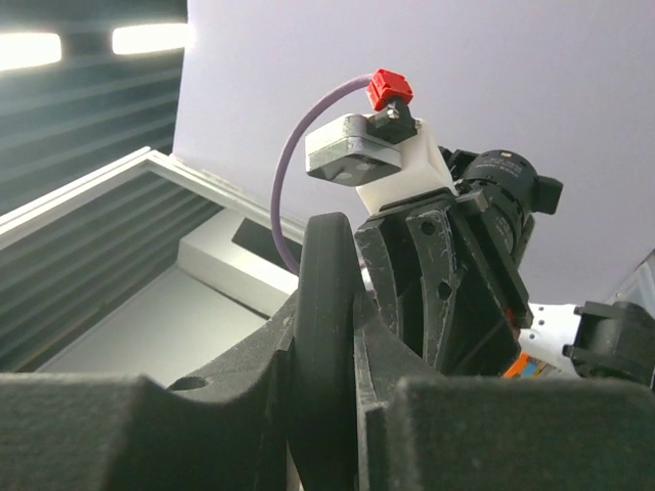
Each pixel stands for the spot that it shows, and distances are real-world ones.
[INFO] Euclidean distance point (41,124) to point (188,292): 6.0ft
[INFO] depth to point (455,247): 0.7ft
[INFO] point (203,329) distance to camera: 11.3ft
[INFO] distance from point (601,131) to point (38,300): 9.7ft
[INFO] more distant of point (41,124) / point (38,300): Point (38,300)
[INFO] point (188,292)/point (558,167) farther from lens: Point (188,292)
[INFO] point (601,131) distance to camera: 2.0ft
